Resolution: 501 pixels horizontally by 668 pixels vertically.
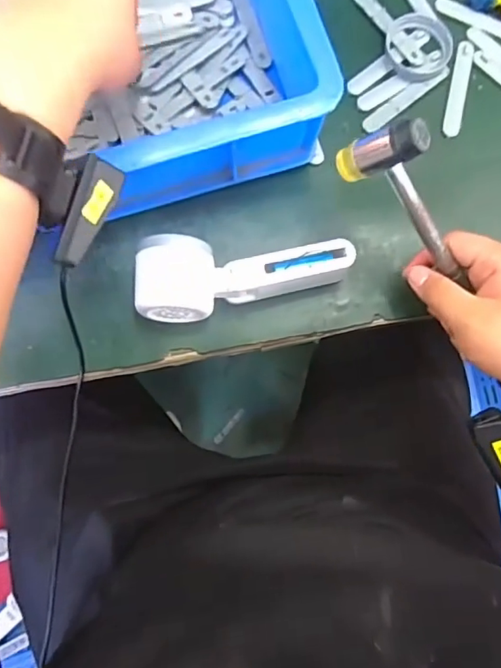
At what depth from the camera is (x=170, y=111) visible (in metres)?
0.451

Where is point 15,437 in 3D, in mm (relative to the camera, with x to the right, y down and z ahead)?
(-244, 110, 555)

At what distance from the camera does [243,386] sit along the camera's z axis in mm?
1150

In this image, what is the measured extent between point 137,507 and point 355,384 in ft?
0.860

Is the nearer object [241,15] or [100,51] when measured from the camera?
[100,51]

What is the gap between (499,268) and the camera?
35.9 cm

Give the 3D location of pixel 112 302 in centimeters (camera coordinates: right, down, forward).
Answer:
(-11.3, -2.5, 44.6)

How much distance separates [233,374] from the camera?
3.808 feet

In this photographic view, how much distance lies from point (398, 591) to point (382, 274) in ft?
0.811

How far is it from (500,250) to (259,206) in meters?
0.202

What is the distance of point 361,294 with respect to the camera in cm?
43.5

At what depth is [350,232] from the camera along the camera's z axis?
1.467 ft

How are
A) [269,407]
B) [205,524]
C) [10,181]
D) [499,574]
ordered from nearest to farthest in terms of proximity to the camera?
1. [10,181]
2. [499,574]
3. [205,524]
4. [269,407]

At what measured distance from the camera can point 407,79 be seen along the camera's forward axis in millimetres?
474

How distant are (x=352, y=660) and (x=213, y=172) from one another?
36.0cm

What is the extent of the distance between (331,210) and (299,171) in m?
0.046

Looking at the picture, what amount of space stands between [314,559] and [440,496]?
0.205 metres

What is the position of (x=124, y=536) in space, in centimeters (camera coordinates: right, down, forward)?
(-11.5, 18.6, 47.3)

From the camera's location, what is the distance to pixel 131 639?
26.8 cm

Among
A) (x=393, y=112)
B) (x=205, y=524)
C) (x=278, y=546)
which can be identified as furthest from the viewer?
(x=393, y=112)

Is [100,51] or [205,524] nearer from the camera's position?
[100,51]

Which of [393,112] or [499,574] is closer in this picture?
[499,574]

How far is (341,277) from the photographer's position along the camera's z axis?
0.441m
